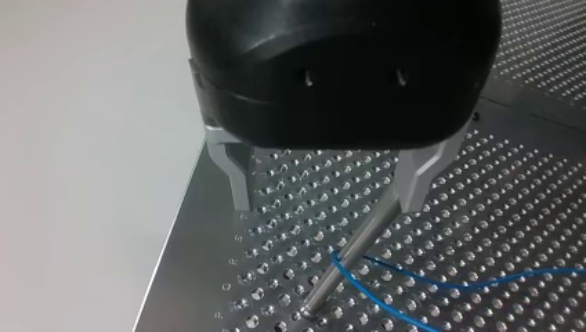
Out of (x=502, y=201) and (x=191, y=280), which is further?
(x=502, y=201)

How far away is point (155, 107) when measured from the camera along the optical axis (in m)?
0.389

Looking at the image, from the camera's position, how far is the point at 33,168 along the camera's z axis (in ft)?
1.044

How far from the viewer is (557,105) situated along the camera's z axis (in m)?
0.570

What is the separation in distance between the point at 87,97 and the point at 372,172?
268 millimetres

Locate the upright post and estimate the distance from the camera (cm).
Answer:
[351,257], 23.8 cm

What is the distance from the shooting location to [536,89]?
581mm

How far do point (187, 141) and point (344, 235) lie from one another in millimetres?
161

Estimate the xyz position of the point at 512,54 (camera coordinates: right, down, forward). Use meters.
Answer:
(0.315, -0.183, 0.619)

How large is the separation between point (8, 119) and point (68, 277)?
0.150 m

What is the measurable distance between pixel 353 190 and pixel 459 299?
4.99 inches

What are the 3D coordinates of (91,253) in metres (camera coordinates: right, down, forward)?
(-0.142, 0.052, 0.291)

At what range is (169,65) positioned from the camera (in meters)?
0.433

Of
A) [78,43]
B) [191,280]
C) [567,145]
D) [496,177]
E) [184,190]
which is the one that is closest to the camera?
[191,280]

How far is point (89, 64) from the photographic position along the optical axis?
39.9cm

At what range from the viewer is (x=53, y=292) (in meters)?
0.271

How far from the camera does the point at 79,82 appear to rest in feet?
1.251

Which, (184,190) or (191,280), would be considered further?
(184,190)
